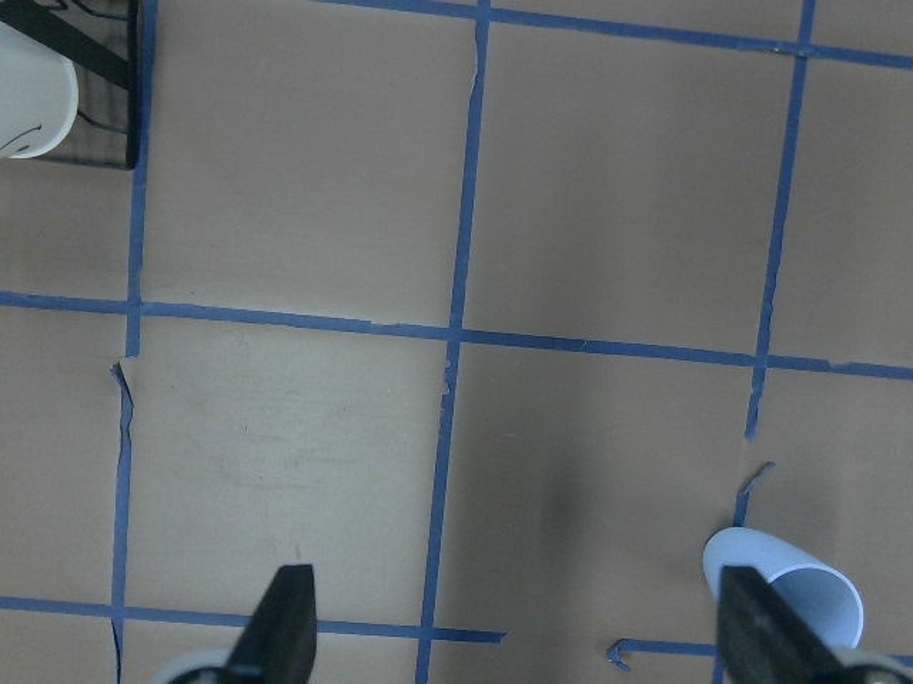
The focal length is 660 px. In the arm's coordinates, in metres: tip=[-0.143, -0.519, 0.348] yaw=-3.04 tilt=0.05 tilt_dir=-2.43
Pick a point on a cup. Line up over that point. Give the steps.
Cup: pixel (819, 592)
Where the gripper would land: (458, 383)
Gap right in the picture ~ 0.252 m
Gap up in the picture ~ -0.143 m
Picture right, in the arm's axes = (cos(yaw), sin(yaw)) = (cos(-3.04), sin(-3.04)) = (-0.995, -0.101)
Picture up, in the arm's axes = (-sin(yaw), cos(yaw)) = (0.101, -0.995)
Move = gap right * picture right + gap up * picture up = 0.252 * (-0.995, -0.101) + (-0.143) * (0.101, -0.995) = (-0.265, 0.117) m
Goal = tip + move = (-0.143, -0.519) + (-0.265, 0.117) = (-0.408, -0.402) m
Length of the move = sqrt((-0.265)**2 + 0.117**2) = 0.290 m
Lined up to begin with (within 0.02 m)? 0.290 >= 0.02, so no
